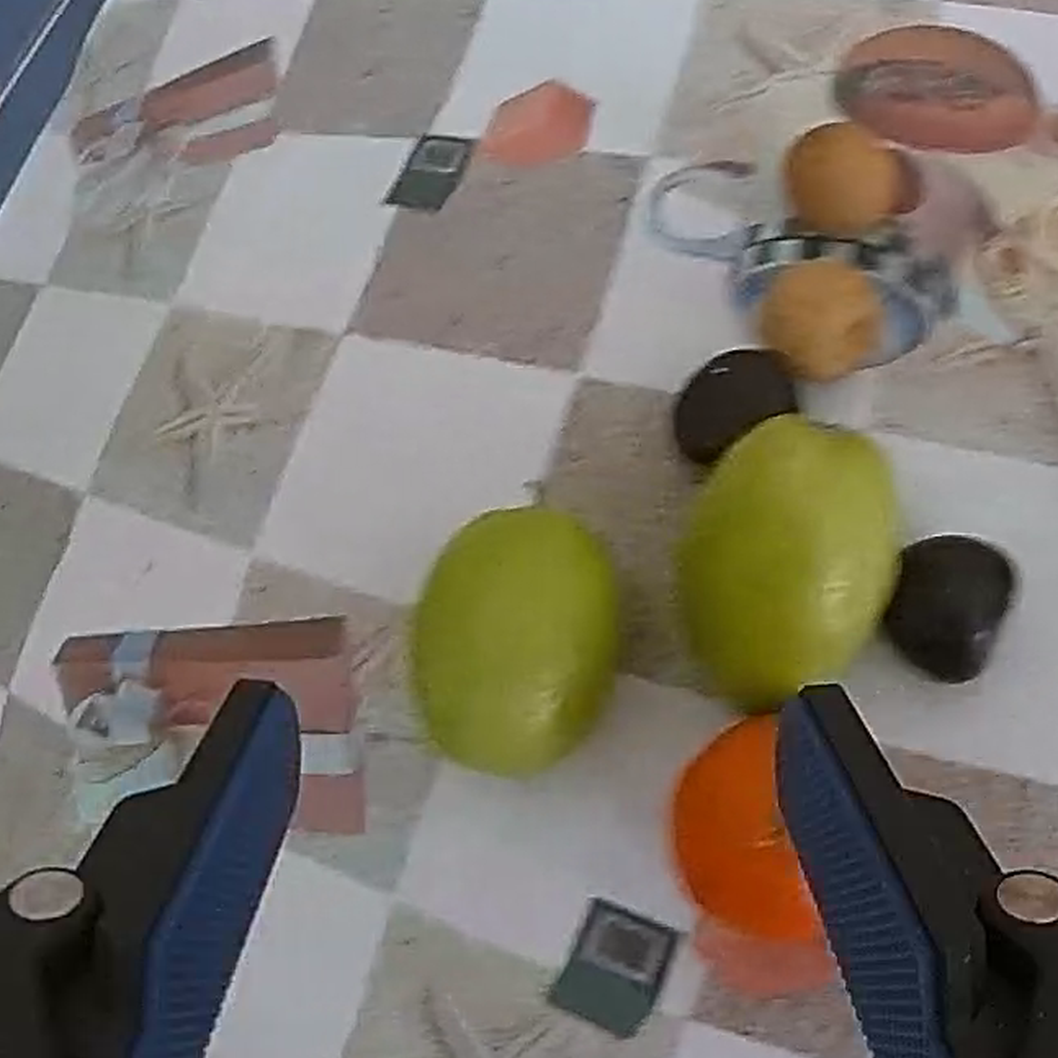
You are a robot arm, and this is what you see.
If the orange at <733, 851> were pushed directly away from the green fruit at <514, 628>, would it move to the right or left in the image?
right
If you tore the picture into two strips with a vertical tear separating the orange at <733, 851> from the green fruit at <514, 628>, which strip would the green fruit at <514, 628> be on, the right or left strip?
left
